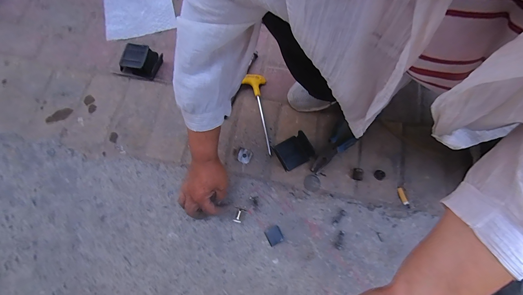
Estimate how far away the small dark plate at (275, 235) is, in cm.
52.2
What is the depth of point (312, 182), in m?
0.56
